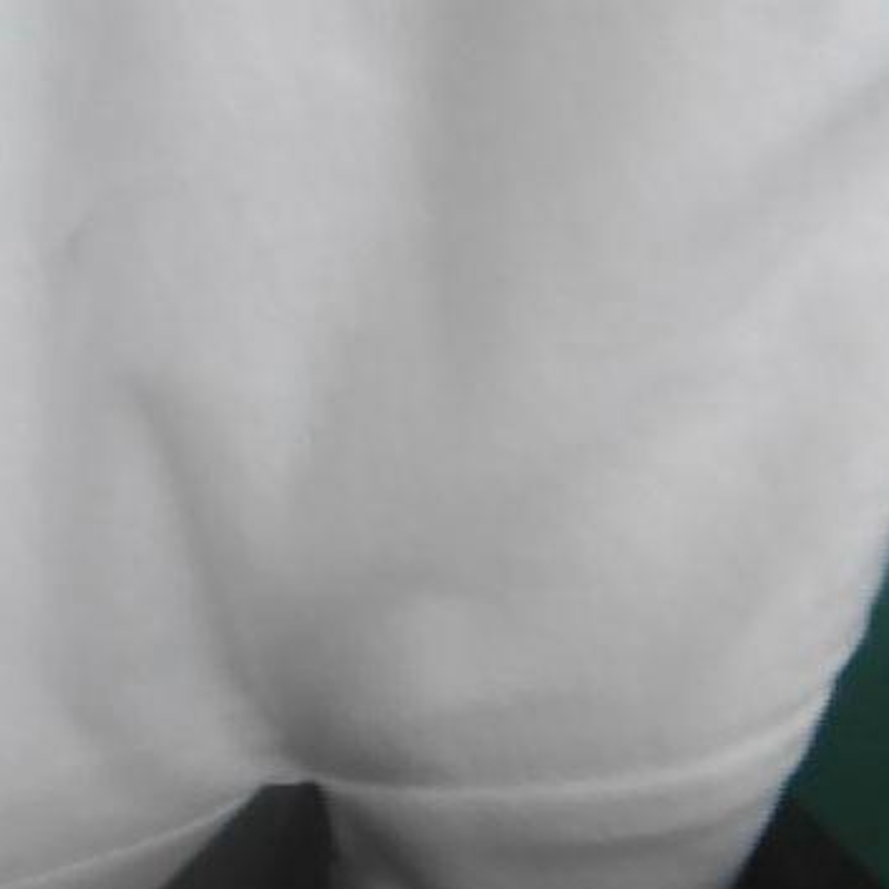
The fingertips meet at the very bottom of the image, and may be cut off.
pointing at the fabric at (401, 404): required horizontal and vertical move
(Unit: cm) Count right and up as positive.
(-1.0, +4.9)
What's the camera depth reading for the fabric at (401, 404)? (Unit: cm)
9.9
